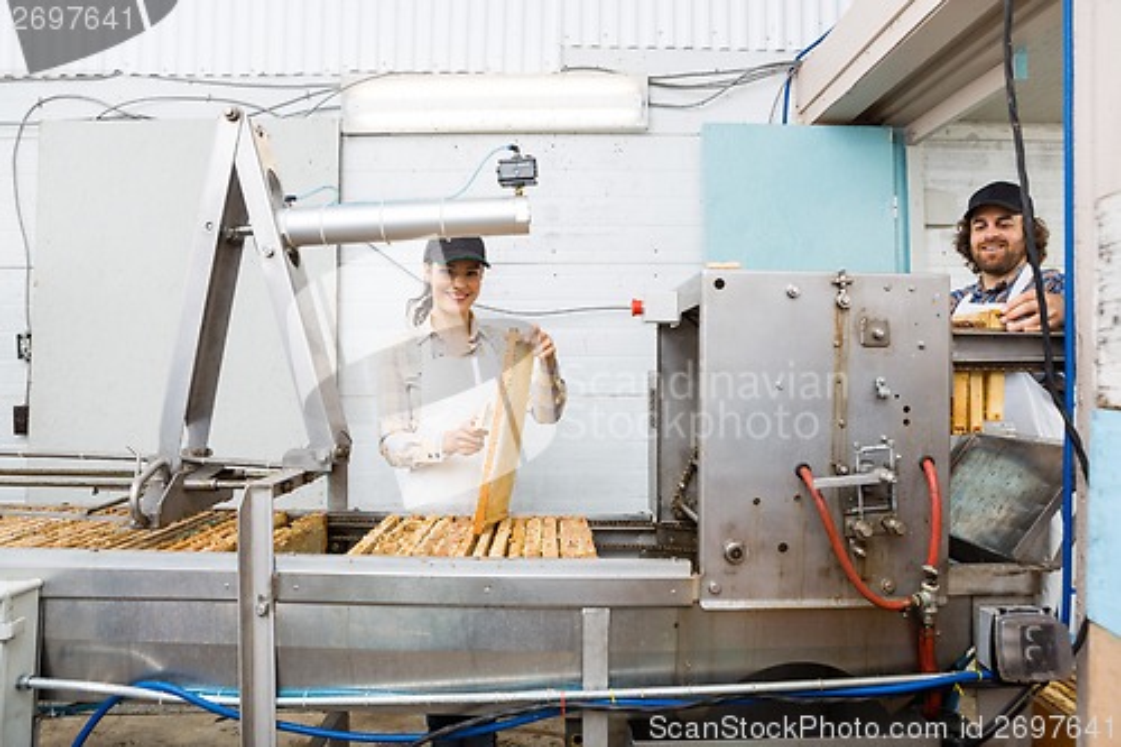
How long does the fluorescent light fixture measure from end to end (m)? Answer: 1.30
Looking at the red hose near [844, 552], how wide is it (m)? Answer: 0.02
Does the metal control panel near [808, 413] stretch wider than 1 meter? Yes or no? Answer: no
Which of the fluorescent light fixture and the man with beard near [1010, 294] is at the front, depth-wise? Answer: man with beard
